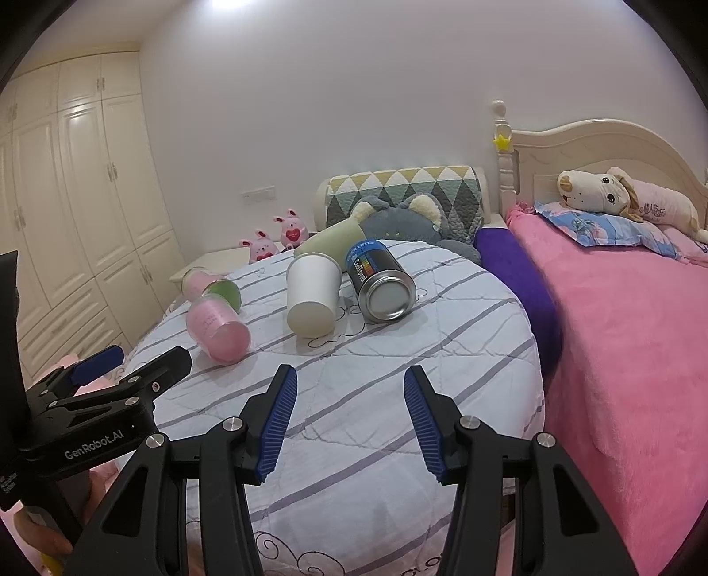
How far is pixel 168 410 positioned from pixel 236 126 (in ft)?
5.104

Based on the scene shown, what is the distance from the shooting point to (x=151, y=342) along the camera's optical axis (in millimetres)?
354

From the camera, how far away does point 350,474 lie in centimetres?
15.6

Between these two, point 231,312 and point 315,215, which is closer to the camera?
point 231,312

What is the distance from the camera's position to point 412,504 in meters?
0.131

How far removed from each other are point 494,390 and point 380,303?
0.145m

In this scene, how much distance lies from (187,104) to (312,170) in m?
1.047

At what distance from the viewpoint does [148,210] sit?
153.3cm

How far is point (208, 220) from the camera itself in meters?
1.650

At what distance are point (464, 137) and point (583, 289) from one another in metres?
0.831

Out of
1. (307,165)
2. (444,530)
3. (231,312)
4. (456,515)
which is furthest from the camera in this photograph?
(307,165)

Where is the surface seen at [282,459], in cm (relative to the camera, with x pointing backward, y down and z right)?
(-17.4, 11.5, -4.9)

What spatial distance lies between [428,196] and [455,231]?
0.169m

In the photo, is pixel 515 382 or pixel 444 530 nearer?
pixel 444 530

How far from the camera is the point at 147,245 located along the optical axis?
157.0cm

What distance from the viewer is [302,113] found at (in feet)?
3.603

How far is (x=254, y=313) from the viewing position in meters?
0.376

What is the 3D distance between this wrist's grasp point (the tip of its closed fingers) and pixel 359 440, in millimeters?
80

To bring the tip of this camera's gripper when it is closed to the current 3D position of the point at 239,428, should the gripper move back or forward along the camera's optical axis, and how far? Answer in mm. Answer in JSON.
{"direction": "back", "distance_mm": 55}

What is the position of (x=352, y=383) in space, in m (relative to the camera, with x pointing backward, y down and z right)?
(-0.231, 0.069, 0.003)

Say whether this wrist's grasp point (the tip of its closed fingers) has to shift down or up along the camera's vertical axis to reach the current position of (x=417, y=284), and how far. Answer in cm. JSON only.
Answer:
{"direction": "up", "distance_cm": 6.1}

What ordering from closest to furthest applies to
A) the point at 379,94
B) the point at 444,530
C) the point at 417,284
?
1. the point at 444,530
2. the point at 417,284
3. the point at 379,94

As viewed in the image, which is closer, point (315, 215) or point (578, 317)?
point (578, 317)

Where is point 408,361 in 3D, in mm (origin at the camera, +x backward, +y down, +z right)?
(-239, 53, 54)

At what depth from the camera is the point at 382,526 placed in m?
0.122

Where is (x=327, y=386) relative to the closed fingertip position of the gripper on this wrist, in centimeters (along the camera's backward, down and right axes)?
(-10.5, 3.7, -2.0)

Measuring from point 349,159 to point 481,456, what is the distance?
133.4 cm
